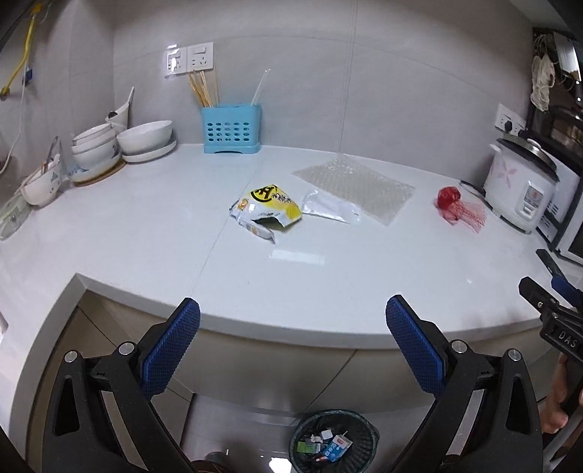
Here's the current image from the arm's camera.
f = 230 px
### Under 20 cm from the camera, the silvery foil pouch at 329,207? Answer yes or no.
No.

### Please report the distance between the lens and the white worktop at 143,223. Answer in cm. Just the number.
32.3

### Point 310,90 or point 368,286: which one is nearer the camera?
point 368,286

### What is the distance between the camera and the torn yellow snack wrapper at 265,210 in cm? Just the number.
34.1

